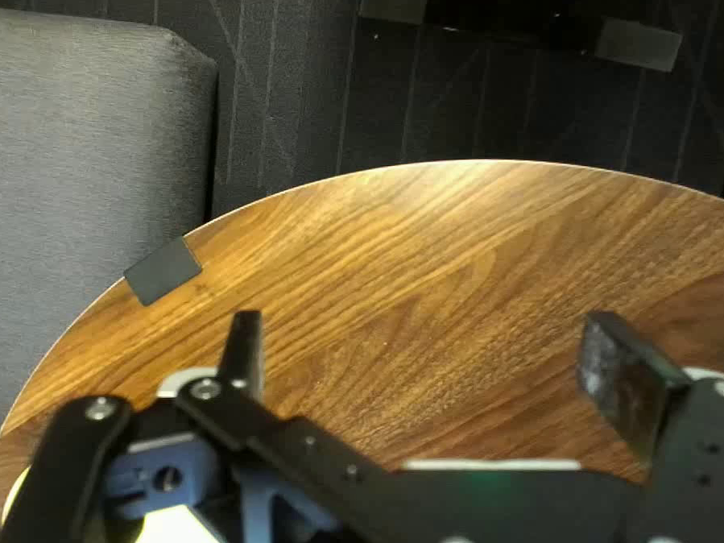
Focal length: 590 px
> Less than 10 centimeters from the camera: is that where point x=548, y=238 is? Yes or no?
No
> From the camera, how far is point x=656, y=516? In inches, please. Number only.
3.1
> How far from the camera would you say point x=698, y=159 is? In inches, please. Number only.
53.9
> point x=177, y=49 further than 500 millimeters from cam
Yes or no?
Yes
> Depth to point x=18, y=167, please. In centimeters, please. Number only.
104.8
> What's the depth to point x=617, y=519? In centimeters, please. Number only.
8.7
